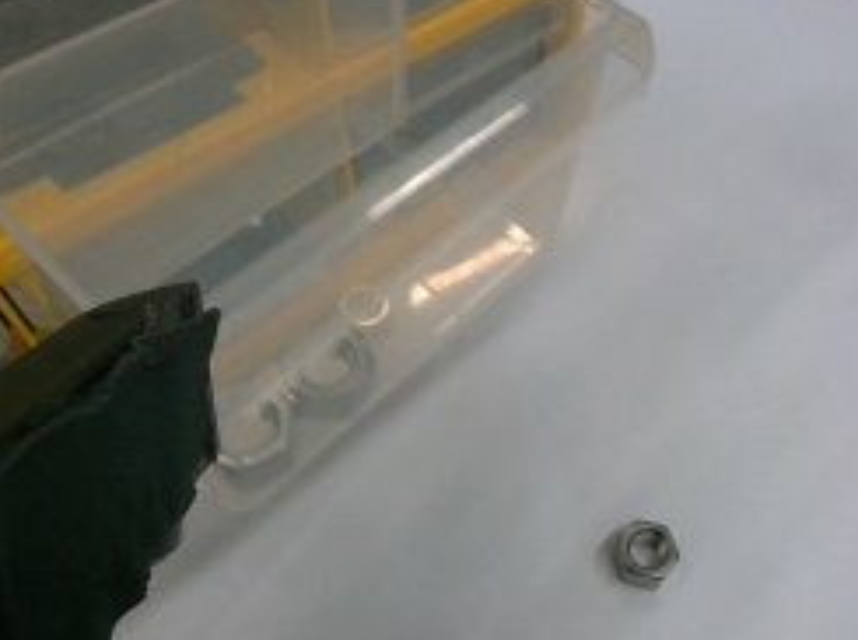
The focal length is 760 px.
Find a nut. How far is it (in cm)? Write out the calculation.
Pixel: (646, 554)
Edge pixels: (646, 522), (646, 589)
Size in the image = 589 - 522 = 67 px
Actual size ~ 2.3 cm
Distance = focal length * actual size / size in the image = 760 * 2.3 / 67 = 26.1 cm
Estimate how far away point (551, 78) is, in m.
0.143
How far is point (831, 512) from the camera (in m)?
0.294
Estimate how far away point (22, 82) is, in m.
0.142
